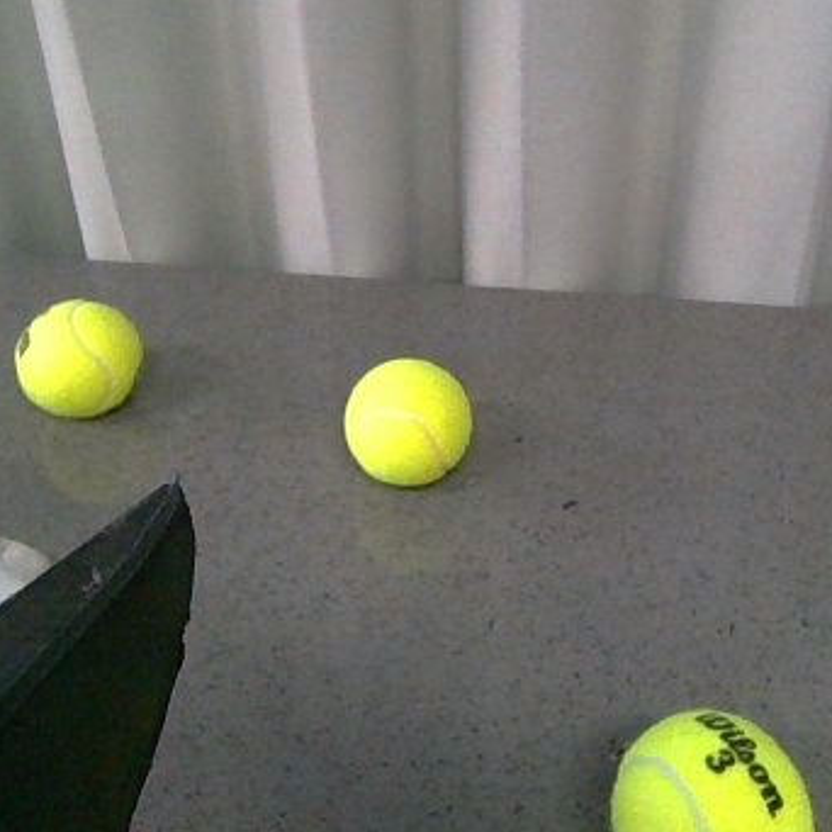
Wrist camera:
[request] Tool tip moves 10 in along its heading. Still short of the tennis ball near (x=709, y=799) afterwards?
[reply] no
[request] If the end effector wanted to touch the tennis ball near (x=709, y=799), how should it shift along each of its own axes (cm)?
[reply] Move the gripper 5.9 cm to the right, 22.6 cm down and 11.3 cm forward.
